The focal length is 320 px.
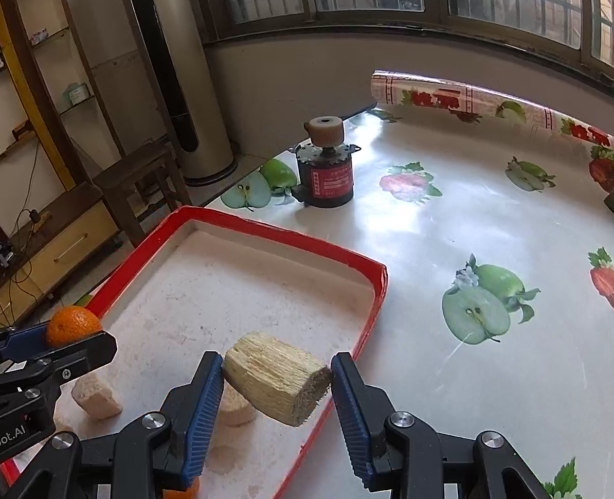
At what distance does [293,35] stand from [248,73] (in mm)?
428

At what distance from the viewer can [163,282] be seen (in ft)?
0.867

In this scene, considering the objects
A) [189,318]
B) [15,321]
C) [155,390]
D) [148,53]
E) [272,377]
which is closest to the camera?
[272,377]

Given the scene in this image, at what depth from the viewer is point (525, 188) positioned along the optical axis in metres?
0.336

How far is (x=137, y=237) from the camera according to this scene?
4.455 ft

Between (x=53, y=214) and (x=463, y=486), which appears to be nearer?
(x=463, y=486)

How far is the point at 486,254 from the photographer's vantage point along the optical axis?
0.861 ft

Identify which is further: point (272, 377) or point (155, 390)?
point (155, 390)

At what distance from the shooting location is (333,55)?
1.294 meters

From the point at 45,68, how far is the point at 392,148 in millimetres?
1935

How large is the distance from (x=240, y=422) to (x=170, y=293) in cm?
13.4

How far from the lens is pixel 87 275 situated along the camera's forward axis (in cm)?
145.0

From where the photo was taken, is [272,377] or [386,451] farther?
[272,377]

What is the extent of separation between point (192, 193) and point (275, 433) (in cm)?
193.0

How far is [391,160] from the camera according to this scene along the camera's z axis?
0.403 m

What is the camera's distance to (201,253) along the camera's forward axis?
0.937 feet

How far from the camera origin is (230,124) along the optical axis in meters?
2.037

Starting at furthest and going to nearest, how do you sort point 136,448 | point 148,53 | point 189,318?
1. point 148,53
2. point 189,318
3. point 136,448

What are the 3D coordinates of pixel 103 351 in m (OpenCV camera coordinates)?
(-0.109, 0.053, 0.138)

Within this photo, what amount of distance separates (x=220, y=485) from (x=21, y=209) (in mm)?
2080

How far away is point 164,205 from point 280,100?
0.931 m

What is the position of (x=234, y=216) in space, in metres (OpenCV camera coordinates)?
(-0.062, -0.029, 0.270)

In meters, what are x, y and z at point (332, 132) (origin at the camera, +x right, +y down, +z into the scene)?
(0.026, -0.110, 0.285)
